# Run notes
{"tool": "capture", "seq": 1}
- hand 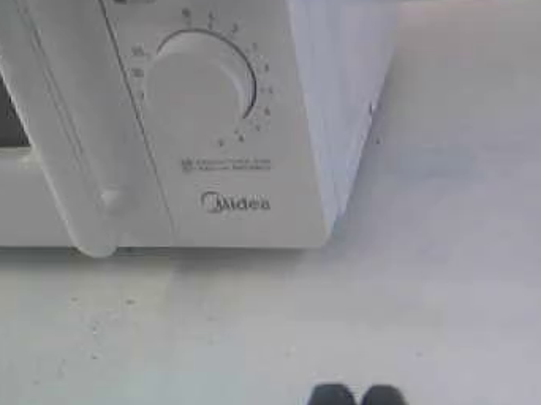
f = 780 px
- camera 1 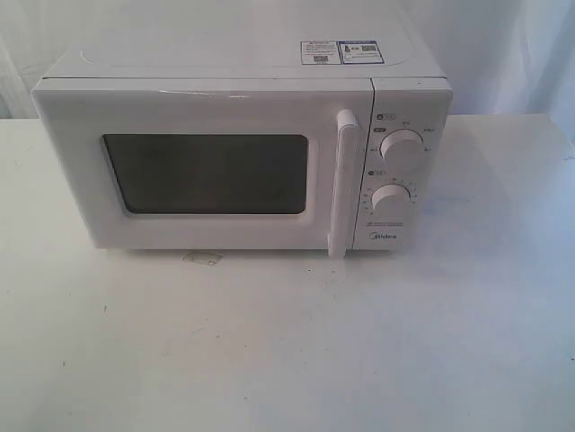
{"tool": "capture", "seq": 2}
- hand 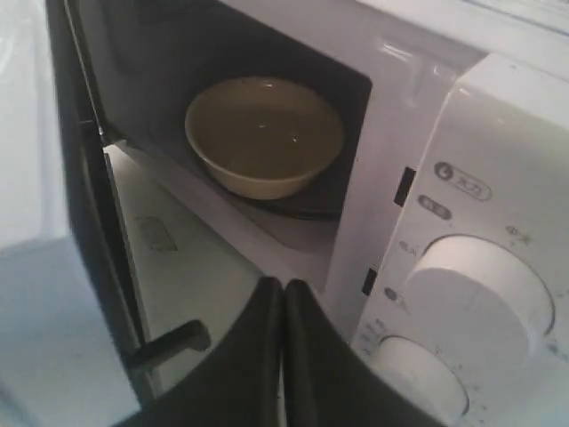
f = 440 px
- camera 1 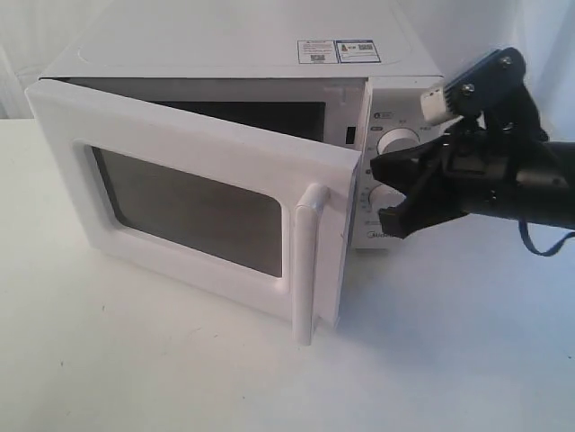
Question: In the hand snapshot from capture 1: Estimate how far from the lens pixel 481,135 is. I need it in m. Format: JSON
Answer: {"answer_m": 0.453}

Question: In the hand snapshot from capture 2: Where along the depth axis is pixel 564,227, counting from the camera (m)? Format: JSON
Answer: {"answer_m": 0.120}

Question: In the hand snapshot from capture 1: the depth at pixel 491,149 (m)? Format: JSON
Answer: {"answer_m": 0.438}

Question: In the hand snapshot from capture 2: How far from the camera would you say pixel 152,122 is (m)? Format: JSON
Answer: {"answer_m": 0.436}

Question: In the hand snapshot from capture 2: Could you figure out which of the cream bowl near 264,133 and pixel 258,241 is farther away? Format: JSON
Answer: {"answer": "cream bowl near 264,133"}

